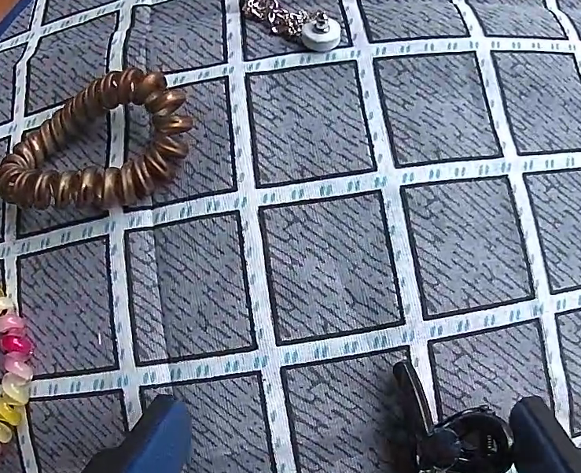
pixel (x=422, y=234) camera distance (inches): 5
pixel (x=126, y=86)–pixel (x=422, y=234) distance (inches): 4
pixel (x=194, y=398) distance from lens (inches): 5
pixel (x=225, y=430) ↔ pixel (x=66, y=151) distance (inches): 4
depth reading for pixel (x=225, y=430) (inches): 5
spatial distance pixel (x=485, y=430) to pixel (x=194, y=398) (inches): 3
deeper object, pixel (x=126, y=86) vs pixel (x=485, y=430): pixel (x=126, y=86)
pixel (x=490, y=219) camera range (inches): 5
